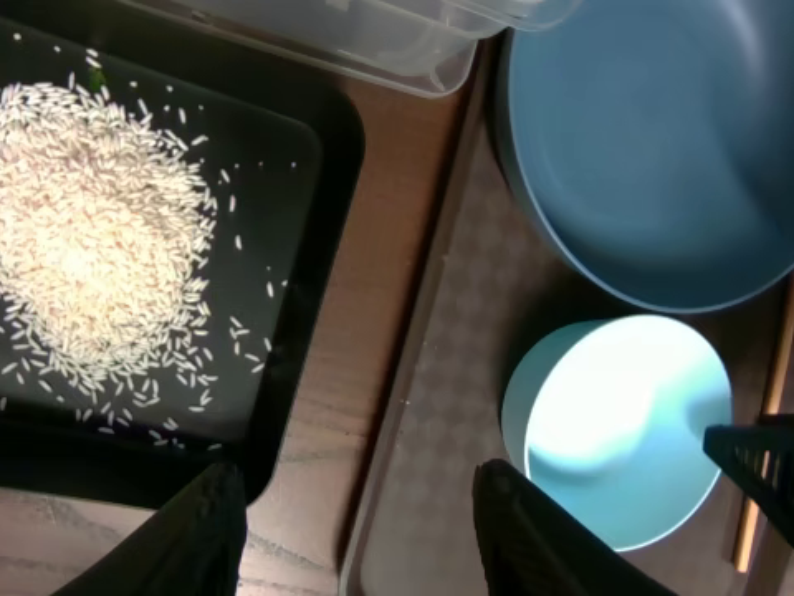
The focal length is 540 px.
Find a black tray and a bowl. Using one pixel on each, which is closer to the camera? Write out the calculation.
Black tray: at (278, 123), depth ~ 24.7 cm
Bowl: at (617, 391), depth ~ 30.2 cm
Comparison: 24.7 < 30.2
Closer to the camera: black tray
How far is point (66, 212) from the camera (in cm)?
23.0
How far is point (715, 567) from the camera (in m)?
0.35
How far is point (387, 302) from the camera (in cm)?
27.4
